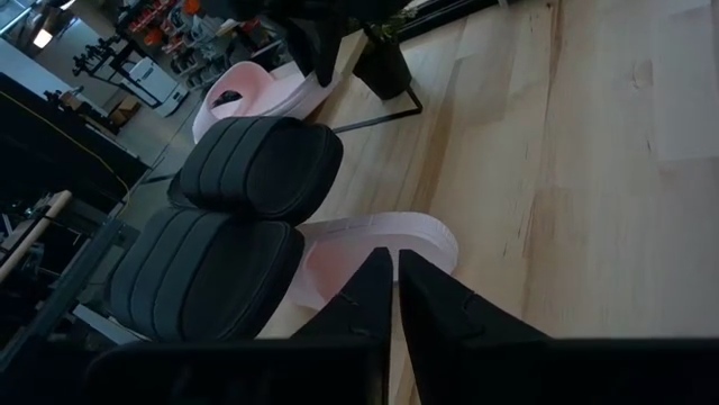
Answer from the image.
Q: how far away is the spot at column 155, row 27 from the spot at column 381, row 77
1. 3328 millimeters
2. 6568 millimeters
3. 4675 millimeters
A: 1
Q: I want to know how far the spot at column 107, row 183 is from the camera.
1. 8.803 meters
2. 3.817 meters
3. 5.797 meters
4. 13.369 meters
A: 2
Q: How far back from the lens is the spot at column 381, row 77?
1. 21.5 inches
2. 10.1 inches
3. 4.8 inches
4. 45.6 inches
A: 1
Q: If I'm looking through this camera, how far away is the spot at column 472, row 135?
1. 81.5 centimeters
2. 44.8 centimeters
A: 2
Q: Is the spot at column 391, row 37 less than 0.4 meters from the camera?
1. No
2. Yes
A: 1
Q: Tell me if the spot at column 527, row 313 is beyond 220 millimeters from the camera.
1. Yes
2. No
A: 1
